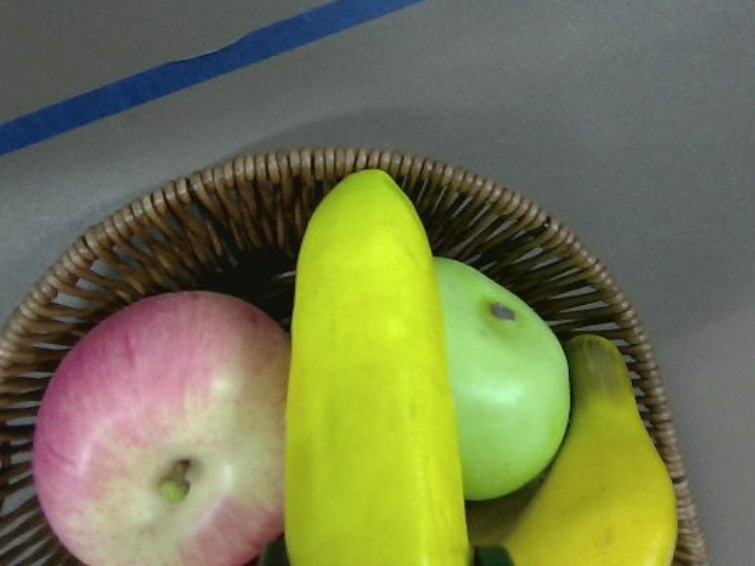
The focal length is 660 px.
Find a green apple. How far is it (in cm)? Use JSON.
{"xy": [499, 366], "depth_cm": 18.2}
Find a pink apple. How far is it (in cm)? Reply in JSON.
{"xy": [156, 423], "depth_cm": 16.6}
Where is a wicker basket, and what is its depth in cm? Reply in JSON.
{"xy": [85, 267], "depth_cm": 19.8}
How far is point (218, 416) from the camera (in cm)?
16.8
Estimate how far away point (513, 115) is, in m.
0.237
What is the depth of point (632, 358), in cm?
21.6
